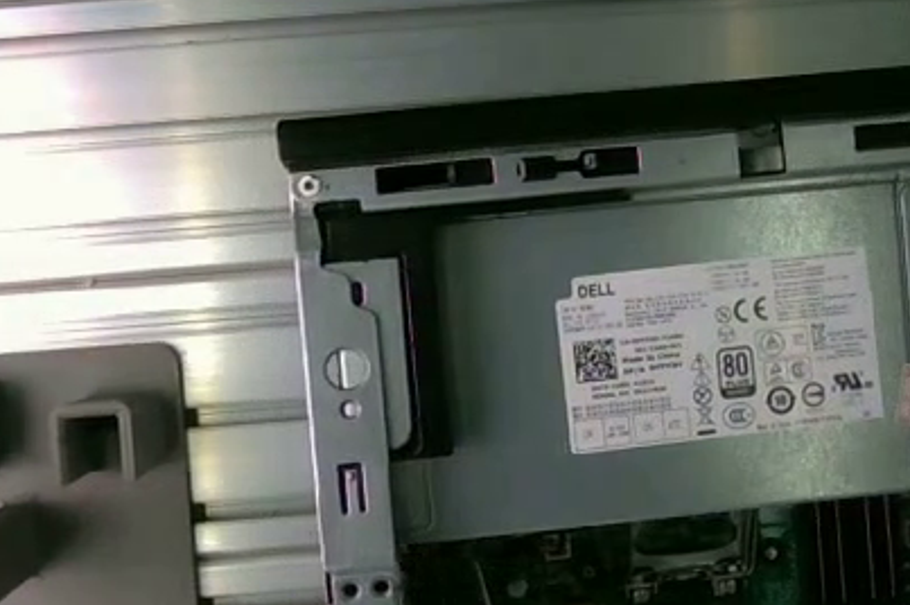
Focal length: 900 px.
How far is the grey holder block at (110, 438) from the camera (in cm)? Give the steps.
Actual size ≈ 4.5 cm
Opposite edges: (54, 443), (167, 434)
Size in the image = √((167 - 54)² + (443 - 434)²) = 113 px
Distance from the camera = focal length · actual size / size in the image = 900 · 4.5 / 113 = 35.8 cm
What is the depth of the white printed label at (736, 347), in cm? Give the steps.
Actual size ≈ 7.7 cm
Opposite edges: (562, 367), (874, 333)
Size in the image = √((874 - 562)² + (367 - 333)²) = 314 px
Distance from the camera = focal length · actual size / size in the image = 900 · 7.7 / 314 = 22.1 cm
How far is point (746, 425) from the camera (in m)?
0.22
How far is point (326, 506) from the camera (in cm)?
20.0
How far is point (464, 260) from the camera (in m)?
0.21
